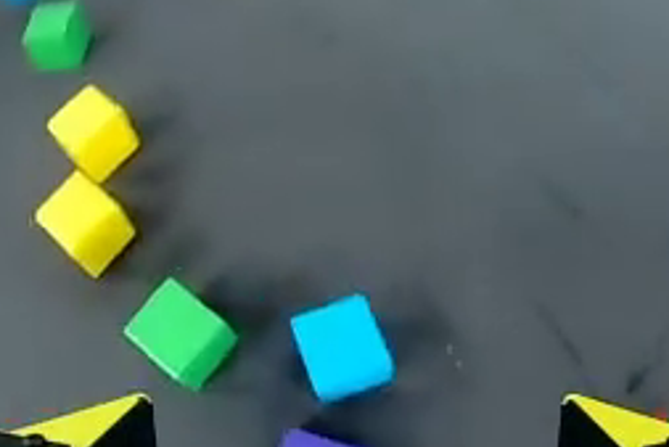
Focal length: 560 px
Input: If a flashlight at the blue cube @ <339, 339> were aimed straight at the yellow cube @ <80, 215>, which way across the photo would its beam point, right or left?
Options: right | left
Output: left
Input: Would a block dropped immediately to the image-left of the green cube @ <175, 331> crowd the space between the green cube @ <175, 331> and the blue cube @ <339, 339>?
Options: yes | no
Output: no
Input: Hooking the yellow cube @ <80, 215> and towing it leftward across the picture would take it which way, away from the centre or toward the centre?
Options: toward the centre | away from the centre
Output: away from the centre
